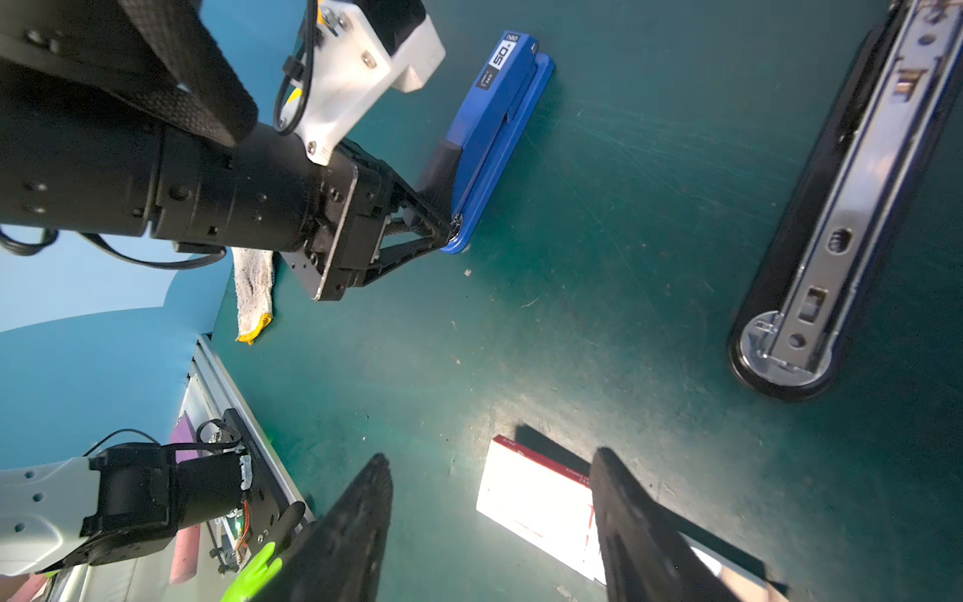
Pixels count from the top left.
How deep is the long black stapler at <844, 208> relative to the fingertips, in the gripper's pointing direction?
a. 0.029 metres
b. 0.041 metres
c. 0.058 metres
c
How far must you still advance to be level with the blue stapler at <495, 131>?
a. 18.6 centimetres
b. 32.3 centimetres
a
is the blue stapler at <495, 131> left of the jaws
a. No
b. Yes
a
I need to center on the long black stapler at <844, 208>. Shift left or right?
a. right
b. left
a
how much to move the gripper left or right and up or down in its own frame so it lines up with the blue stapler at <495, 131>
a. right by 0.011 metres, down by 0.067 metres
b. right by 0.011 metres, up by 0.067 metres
b
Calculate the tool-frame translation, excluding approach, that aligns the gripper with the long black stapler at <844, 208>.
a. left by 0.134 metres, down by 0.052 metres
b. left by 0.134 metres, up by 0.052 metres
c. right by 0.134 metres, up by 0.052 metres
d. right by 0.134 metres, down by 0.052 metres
c
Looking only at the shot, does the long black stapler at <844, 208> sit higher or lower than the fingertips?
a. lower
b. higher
b
